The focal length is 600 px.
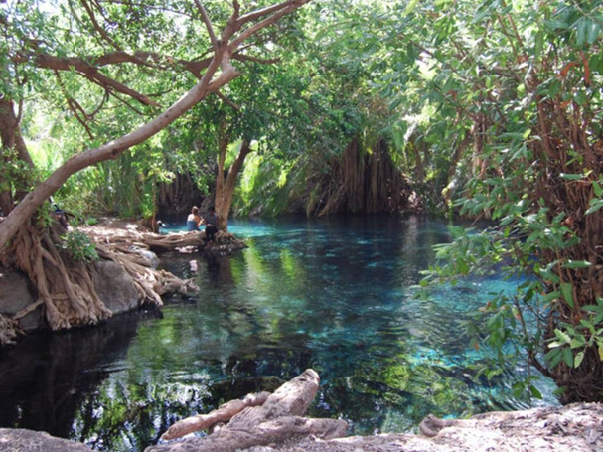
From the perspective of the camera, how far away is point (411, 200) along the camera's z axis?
26.8 meters

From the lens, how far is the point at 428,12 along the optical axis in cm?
428

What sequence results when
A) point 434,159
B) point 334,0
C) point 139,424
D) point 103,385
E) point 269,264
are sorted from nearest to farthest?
point 139,424 → point 103,385 → point 334,0 → point 269,264 → point 434,159

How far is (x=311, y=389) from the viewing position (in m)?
4.97

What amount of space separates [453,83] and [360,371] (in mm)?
4297

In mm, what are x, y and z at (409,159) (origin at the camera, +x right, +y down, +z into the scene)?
(4828, -2971, 26626)

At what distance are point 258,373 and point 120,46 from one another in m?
6.32

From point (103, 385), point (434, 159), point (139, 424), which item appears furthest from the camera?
point (434, 159)

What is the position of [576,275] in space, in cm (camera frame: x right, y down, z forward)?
(193, 35, 422)

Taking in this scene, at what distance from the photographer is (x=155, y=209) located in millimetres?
19646

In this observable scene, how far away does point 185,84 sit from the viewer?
471 inches

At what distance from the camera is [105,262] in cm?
1107

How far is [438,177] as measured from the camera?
83.1 ft

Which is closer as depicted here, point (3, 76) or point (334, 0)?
point (3, 76)

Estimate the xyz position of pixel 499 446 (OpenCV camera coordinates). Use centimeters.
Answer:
(115, 128, 349)

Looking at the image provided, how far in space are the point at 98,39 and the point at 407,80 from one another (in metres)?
7.82

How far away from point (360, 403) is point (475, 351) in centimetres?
230

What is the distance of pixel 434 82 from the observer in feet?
13.1

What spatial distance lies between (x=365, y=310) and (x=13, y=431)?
662 cm

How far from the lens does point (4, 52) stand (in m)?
6.95

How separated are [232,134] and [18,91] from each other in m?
7.76

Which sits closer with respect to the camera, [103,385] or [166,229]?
[103,385]

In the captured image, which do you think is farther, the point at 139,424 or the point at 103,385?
the point at 103,385
